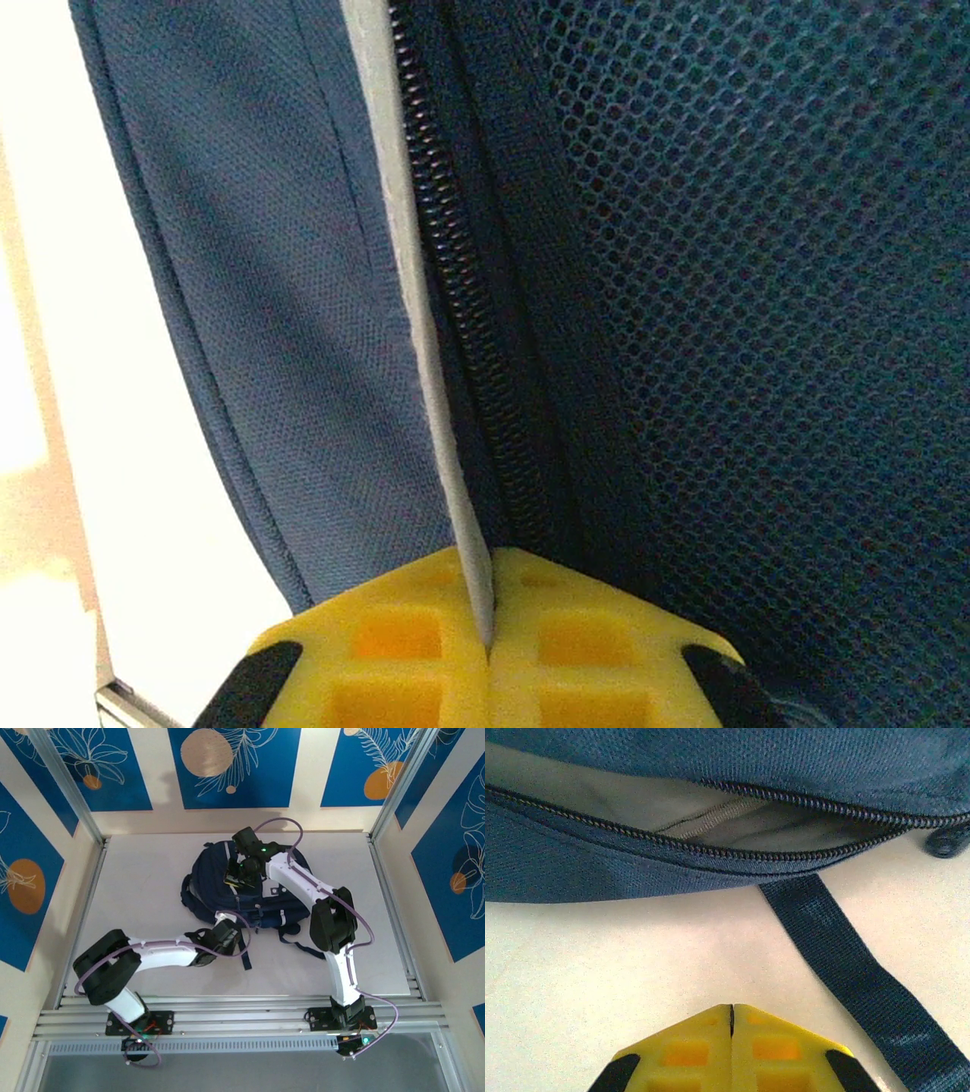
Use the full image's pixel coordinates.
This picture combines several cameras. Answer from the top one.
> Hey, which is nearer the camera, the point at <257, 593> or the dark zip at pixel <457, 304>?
The dark zip at pixel <457, 304> is in front.
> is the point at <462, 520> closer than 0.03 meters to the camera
no
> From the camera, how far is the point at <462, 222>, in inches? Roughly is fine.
Somewhere near 4 inches.
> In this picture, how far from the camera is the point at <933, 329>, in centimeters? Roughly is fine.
About 7 centimeters.
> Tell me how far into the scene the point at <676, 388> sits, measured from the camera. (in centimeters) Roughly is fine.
9 centimeters from the camera.
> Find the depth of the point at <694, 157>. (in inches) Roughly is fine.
I'd estimate 3 inches.
